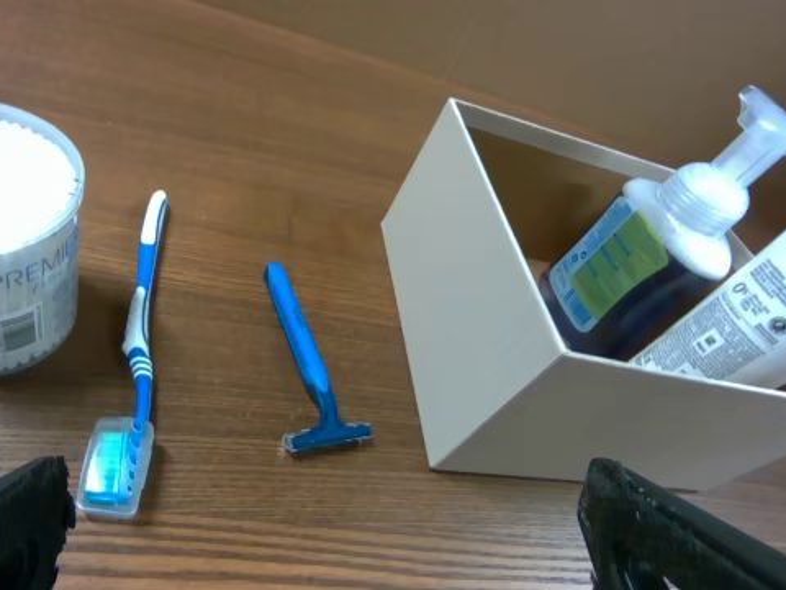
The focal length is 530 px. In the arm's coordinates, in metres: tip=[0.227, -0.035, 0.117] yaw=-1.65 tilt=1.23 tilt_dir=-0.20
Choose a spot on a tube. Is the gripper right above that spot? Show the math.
Tube: pixel (770, 312)
Going straight down, the gripper lands: below the image
Error right in the image ≈ 0.225 m
Error up in the image ≈ 0.124 m
Image right, in the arm's axes = (cos(yaw), sin(yaw)) = (cos(-1.65), sin(-1.65)) = (-0.079, -0.997)
Image up, in the arm's axes = (-sin(yaw), cos(yaw)) = (0.997, -0.079)
Move = error right * image right + error up * image up = 0.225 * (-0.079, -0.997) + 0.124 * (0.997, -0.079) = (0.106, -0.234) m
Goal = tip + move = (0.227, -0.035) + (0.106, -0.234) = (0.333, -0.269) m
Length of the move = sqrt(0.106^2 + (-0.234)^2) = 0.257 m
Lined up (within 0.02 m)? 0.257 >= 0.02, so no
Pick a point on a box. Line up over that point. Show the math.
Box: pixel (475, 328)
Going straight down, the gripper lands: below the image
Error right in the image ≈ 0.096 m
Error up in the image ≈ 0.118 m
Image right, in the arm's axes = (cos(yaw), sin(yaw)) = (cos(-1.65), sin(-1.65)) = (-0.079, -0.997)
Image up, in the arm's axes = (-sin(yaw), cos(yaw)) = (0.997, -0.079)
Move = error right * image right + error up * image up = 0.096 * (-0.079, -0.997) + 0.118 * (0.997, -0.079) = (0.110, -0.105) m
Goal = tip + move = (0.227, -0.035) + (0.110, -0.105) = (0.337, -0.140) m
Length of the move = sqrt(0.110^2 + (-0.105)^2) = 0.152 m
Lined up already (within 0.02 m)? 0.152 >= 0.02, so no
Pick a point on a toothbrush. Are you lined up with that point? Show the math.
Toothbrush: pixel (140, 328)
Going straight down, the gripper lands: below the image
Error right in the image ≈ -0.051 m
Error up in the image ≈ 0.119 m
Image right, in the arm's axes = (cos(yaw), sin(yaw)) = (cos(-1.65), sin(-1.65)) = (-0.079, -0.997)
Image up, in the arm's axes = (-sin(yaw), cos(yaw)) = (0.997, -0.079)
Move = error right * image right + error up * image up = -0.051 * (-0.079, -0.997) + 0.119 * (0.997, -0.079) = (0.123, 0.041) m
Goal = tip + move = (0.227, -0.035) + (0.123, 0.041) = (0.350, 0.006) m
Length of the move = sqrt(0.123^2 + 0.041^2) = 0.130 m
Lined up (within 0.02 m)? 0.130 >= 0.02, so no
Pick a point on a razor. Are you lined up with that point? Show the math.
Razor: pixel (302, 354)
Going straight down, the gripper lands: below the image
Error right in the image ≈ 0.028 m
Error up in the image ≈ 0.122 m
Image right, in the arm's axes = (cos(yaw), sin(yaw)) = (cos(-1.65), sin(-1.65)) = (-0.079, -0.997)
Image up, in the arm's axes = (-sin(yaw), cos(yaw)) = (0.997, -0.079)
Move = error right * image right + error up * image up = 0.028 * (-0.079, -0.997) + 0.122 * (0.997, -0.079) = (0.119, -0.038) m
Goal = tip + move = (0.227, -0.035) + (0.119, -0.038) = (0.346, -0.073) m
Length of the move = sqrt(0.119^2 + (-0.038)^2) = 0.125 m
Lined up (within 0.02 m)? 0.125 >= 0.02, so no
